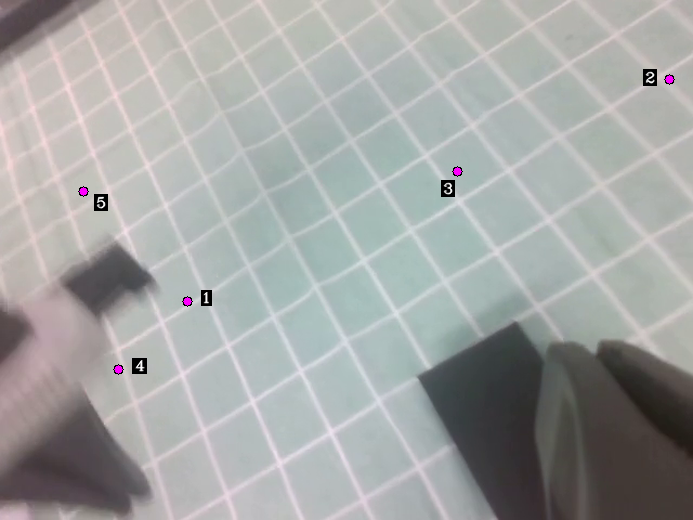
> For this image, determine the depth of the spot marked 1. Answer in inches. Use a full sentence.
The distance between the lens and the spot marked 1 is 19.3 inches.
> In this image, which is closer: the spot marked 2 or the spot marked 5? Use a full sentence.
In the comparison between the spot marked 2 and the spot marked 5, the closer to the camera is the spot marked 2.
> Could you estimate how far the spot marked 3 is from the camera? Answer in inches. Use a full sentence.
In camera coordinates, the spot marked 3 has a depth of 18.7 inches.
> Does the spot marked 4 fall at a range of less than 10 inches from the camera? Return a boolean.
False
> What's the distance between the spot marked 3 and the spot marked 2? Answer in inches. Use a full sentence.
Going straight from the spot marked 3 to the spot marked 2 covers 6.2 inches.
